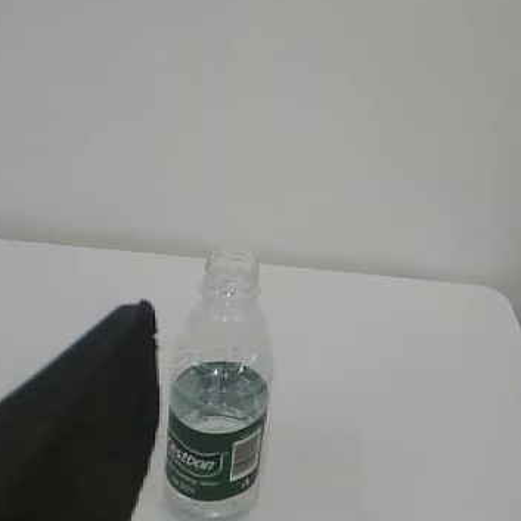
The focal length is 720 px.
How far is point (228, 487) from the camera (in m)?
0.418
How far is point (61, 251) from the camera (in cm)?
67.3
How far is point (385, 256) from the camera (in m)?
0.714
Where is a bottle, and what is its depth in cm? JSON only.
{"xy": [220, 374], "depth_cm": 39.5}
